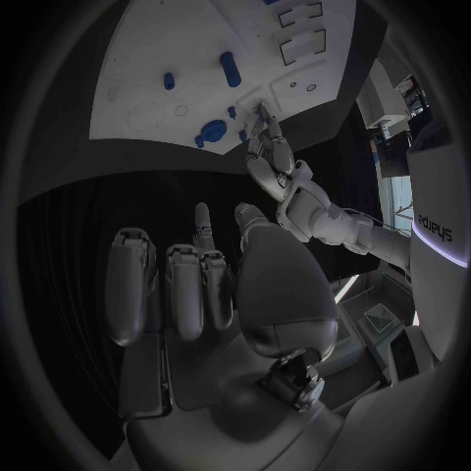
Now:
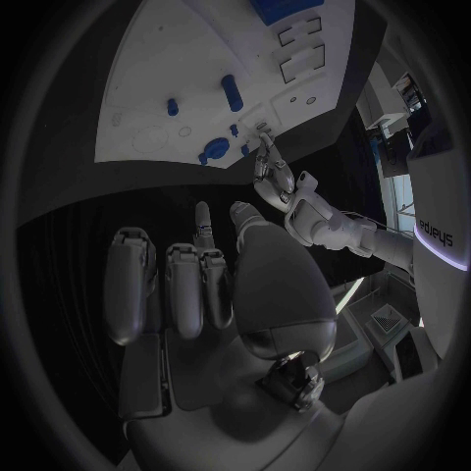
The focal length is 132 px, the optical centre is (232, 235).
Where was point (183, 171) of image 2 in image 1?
[178, 154]
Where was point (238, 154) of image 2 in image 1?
[236, 139]
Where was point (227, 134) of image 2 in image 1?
[224, 116]
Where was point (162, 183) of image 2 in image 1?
[157, 167]
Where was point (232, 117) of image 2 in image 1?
[230, 98]
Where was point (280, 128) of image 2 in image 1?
[279, 114]
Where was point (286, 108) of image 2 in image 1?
[285, 94]
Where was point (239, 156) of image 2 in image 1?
[237, 142]
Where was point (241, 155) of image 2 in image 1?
[239, 141]
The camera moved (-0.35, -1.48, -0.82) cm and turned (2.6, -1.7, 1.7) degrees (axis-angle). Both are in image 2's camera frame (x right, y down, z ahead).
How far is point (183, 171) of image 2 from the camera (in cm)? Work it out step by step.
Match in image 1: (178, 154)
Lens distortion: too large to triangulate
Depth by eye ≈ 34.4 cm
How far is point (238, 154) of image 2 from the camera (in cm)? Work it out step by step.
Match in image 1: (236, 139)
Lens distortion: too large to triangulate
Depth by eye ≈ 38.0 cm
